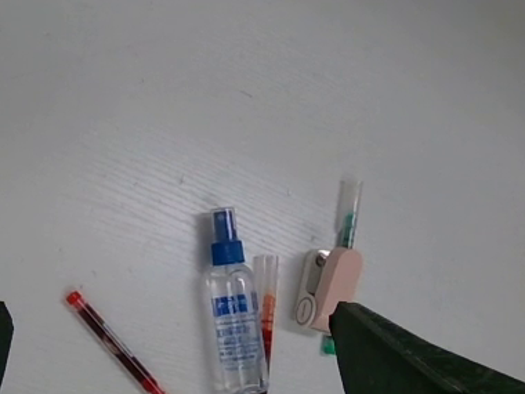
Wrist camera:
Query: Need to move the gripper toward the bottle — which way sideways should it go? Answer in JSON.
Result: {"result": "right"}
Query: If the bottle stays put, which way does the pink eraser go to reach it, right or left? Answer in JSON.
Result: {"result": "left"}
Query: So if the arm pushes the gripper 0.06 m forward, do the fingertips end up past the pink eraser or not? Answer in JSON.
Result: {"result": false}
